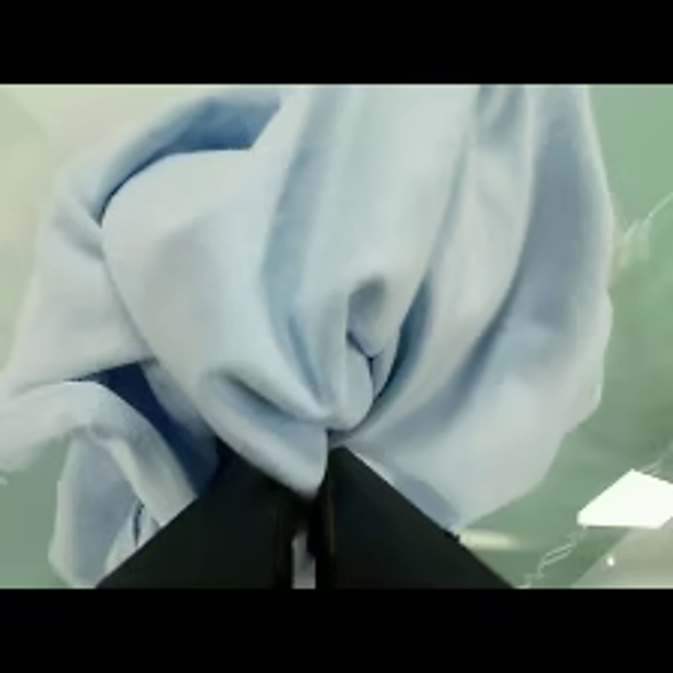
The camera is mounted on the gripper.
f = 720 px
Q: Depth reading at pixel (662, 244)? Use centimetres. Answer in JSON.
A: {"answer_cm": 43}
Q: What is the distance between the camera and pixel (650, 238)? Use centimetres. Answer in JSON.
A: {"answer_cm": 43}
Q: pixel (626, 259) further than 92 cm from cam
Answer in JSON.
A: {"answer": false}
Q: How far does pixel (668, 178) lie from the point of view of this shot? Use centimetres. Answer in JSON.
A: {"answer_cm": 43}
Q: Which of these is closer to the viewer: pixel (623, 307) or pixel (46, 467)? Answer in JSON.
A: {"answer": "pixel (46, 467)"}
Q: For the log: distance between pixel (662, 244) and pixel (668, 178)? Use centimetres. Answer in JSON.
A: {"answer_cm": 4}
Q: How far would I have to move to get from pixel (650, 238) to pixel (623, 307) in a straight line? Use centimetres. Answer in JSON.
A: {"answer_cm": 5}
